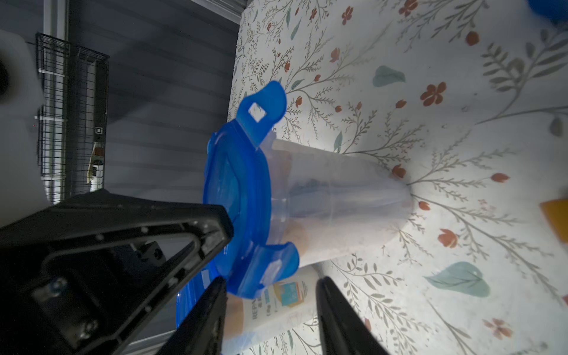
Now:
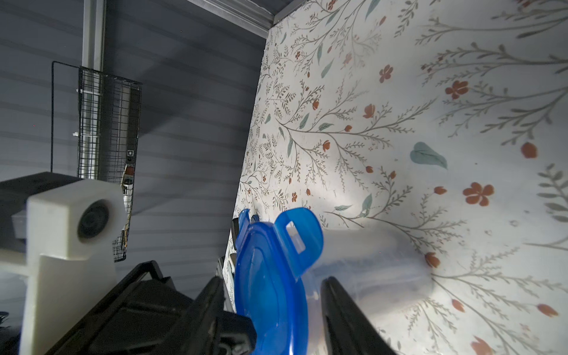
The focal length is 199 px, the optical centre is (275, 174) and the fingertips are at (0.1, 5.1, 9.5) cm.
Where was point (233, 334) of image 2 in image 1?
[200, 218]
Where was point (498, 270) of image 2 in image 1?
[456, 157]
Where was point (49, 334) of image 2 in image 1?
out of view
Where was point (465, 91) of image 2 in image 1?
[415, 5]
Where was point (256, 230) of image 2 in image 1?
[223, 135]
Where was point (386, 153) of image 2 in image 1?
[352, 88]
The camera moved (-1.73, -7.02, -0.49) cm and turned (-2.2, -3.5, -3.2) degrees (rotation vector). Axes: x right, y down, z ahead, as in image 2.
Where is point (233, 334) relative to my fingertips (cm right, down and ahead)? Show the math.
In image 1: (200, 218)
Lens distortion: small
Corrected for the turn = (200, 218) rotated by (2.2, 3.5, 3.2) degrees = (212, 205)
Shift in y = 205 - 334 = -129 px
Pixels from centre = 205 - 174 = 31 px
Depth = (focal length * move down - pixels from centre * move ahead) / shift = (199 * (-7.02) - 31 * (-0.49)) / (-129) = (-1396.98 - (-15.19)) / (-129) = -1381.79 / (-129) = 10.7 cm
Right of the camera ~ -2.2 cm
Down from the camera ~ 8.0 cm
Offset = (right, down, depth) - fingertips = (-2.2, 8.0, 10.7) - (0.1, 5.1, 9.5) = (-2.3, 2.9, 1.2) cm
Between the fingers? no
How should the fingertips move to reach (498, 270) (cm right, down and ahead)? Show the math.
In image 1: (456, 157)
Lens distortion: small
Corrected for the turn = (456, 157) rotated by (2.2, 3.5, 3.2) degrees = (481, 159)
Shift in y = 159 - 270 = -111 px
Pixels from centre = 159 - 174 = -15 px
Depth = (focal length * move down - pixels from centre * move ahead) / shift = (199 * (-7.02) - (-15) * (-0.49)) / (-111) = (-1396.98 - 7.35) / (-111) = -1404.33 / (-111) = 12.7 cm
Right of the camera ~ 14.3 cm
Down from the camera ~ 5.7 cm
Offset = (right, down, depth) - fingertips = (14.3, 5.7, 12.7) - (0.1, 5.1, 9.5) = (14.2, 0.6, 3.2) cm
Between the fingers? no
